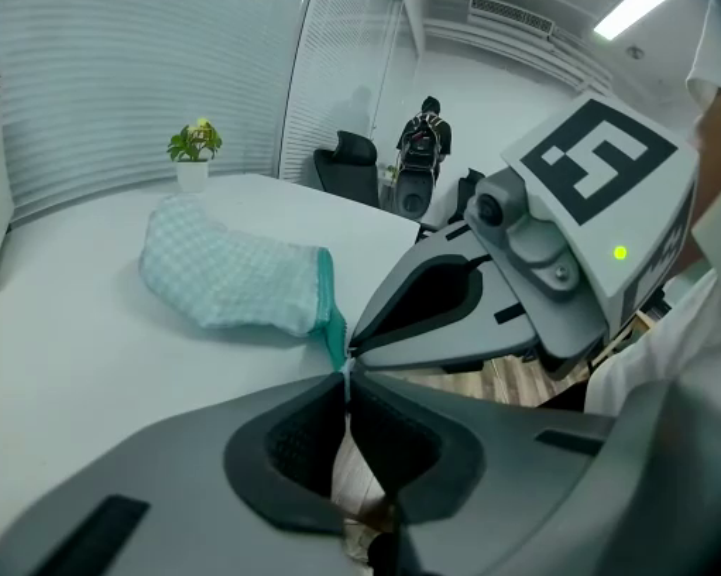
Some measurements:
Along the viewing direction, how far away is the spot at pixel (354, 393) in inches? A rough figure will do. Answer: ~4 inches.
What depth would a depth sensor at the camera report for the spot at pixel (340, 188) in inches? A rough figure will do. Answer: ~41 inches.
Does the spot at pixel (232, 95) lie farther from the camera than the spot at pixel (244, 362)? Return a boolean. Answer: True
Please tell me the depth of the spot at pixel (408, 106) as seen from the camera. (Unit: inches) A rough figure will do. Answer: ~85 inches.
Need depth of the spot at pixel (319, 213) from the camera. (Unit: inches) A rough figure will do. Answer: ~16 inches.
Camera-to-spot at pixel (250, 216) range in inches? A rough figure will do. Answer: ~13 inches.
how far apart the spot at pixel (408, 106) and the spot at pixel (232, 95)
(Unit: inches) A rough figure will do. Answer: ~105 inches.
